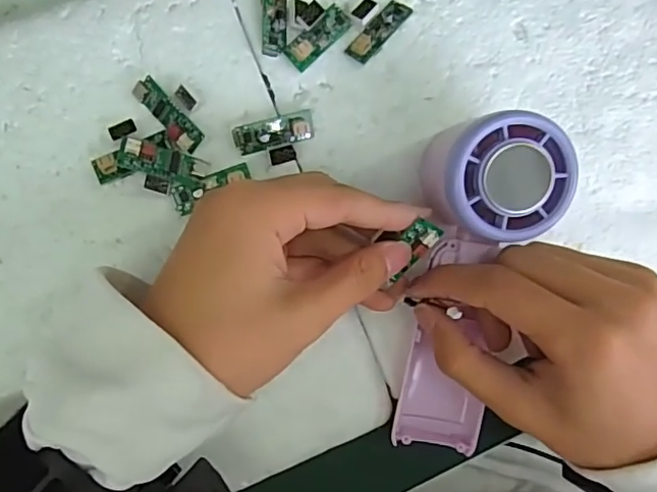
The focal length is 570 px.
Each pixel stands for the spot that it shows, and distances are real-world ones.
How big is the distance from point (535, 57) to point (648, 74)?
6.7cm

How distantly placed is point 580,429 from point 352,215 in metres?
0.129

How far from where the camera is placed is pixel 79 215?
27.0 cm

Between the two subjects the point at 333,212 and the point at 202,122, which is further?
the point at 202,122

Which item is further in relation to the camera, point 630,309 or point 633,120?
point 633,120

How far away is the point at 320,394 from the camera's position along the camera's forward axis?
0.954 ft

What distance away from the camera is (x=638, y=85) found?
326mm

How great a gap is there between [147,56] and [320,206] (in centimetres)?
12.1

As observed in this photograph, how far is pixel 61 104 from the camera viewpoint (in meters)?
0.267

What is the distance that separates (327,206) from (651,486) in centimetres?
17.8

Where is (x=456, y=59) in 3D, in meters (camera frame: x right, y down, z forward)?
(0.067, -0.098, 0.307)

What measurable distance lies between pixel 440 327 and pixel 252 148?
0.125 meters

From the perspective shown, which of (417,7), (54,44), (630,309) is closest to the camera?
(630,309)

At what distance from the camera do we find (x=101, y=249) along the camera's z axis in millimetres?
270

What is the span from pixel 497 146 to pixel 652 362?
0.105 metres

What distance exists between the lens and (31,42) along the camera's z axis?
0.872 feet

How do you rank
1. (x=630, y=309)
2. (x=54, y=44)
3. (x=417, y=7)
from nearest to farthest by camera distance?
(x=630, y=309)
(x=54, y=44)
(x=417, y=7)

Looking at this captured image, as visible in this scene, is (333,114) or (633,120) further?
(633,120)

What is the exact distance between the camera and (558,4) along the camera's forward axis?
1.050 feet

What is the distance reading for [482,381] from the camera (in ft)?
0.835

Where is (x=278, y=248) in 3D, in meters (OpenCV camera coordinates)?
(-0.020, 0.001, 0.226)

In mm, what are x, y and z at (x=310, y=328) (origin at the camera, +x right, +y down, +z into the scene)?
(-7, 33, 228)

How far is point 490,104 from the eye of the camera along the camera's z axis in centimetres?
30.9
